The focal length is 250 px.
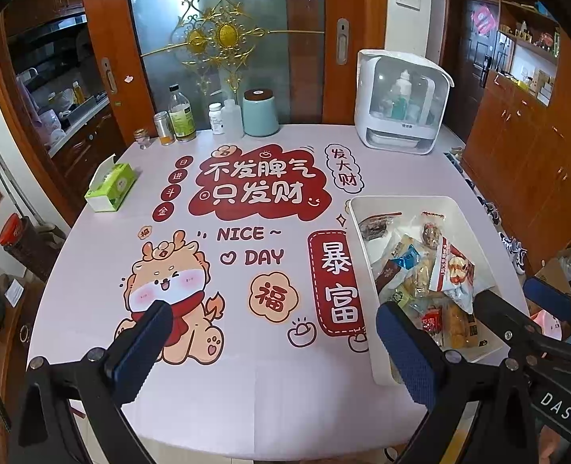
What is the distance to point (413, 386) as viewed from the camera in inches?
2.66

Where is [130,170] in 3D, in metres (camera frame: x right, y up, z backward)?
(-0.425, 0.171, -0.563)

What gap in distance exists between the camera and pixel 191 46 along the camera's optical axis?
56.1cm

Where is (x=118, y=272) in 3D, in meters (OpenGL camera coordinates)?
(-0.337, -0.083, -0.408)

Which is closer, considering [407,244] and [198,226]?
[407,244]

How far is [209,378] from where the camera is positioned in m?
0.298

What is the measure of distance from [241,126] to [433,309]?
69.0 centimetres

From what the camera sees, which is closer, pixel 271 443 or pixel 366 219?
pixel 271 443

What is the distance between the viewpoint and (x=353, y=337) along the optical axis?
34.1 cm

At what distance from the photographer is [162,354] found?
31.6cm

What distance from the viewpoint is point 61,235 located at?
3.741ft

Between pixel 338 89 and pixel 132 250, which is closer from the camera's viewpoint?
pixel 132 250

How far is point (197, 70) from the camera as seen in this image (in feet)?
2.073

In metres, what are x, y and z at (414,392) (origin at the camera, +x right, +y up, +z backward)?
(0.048, -0.058, -0.065)

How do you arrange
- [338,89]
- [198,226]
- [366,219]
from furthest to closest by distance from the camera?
[338,89] > [198,226] > [366,219]

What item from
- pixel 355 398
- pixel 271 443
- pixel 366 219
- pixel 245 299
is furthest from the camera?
pixel 366 219

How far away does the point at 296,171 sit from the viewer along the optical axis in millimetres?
597

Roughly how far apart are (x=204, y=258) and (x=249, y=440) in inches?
12.72

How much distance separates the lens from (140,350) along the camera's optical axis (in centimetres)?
7.1

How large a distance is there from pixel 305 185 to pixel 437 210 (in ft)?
0.986

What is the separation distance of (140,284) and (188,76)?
0.663 metres

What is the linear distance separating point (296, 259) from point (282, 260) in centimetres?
2.5

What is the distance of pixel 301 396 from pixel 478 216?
0.594 m
